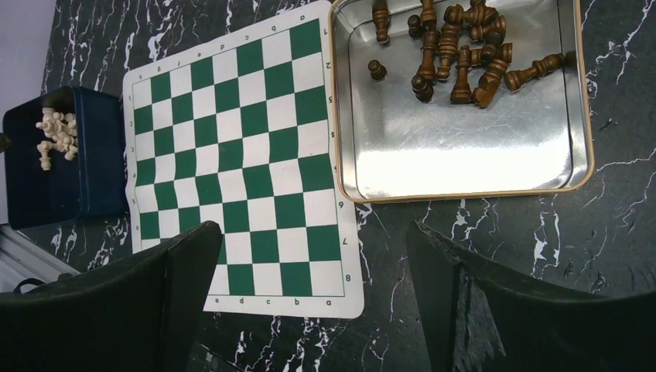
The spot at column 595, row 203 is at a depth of 10.3 in.
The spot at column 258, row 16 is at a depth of 15.4 in.
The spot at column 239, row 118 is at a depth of 15.7 in.
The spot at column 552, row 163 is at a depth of 10.6 in.
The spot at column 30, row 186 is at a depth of 20.7 in.
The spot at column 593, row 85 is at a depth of 10.3 in.
